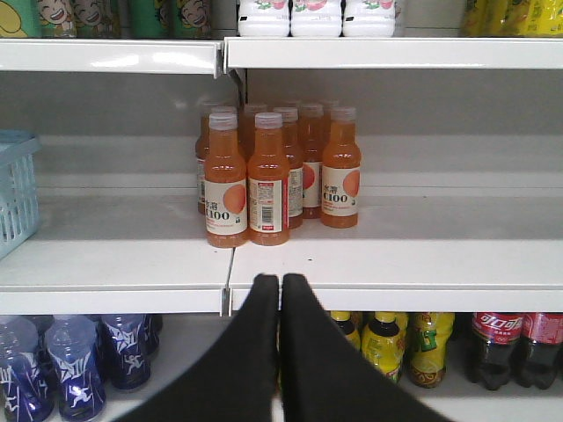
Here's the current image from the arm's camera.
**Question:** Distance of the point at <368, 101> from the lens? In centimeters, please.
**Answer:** Roughly 82.1 centimetres.

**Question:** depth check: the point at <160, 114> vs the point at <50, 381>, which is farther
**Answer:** The point at <160, 114>.

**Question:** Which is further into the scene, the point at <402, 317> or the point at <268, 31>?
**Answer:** The point at <402, 317>.

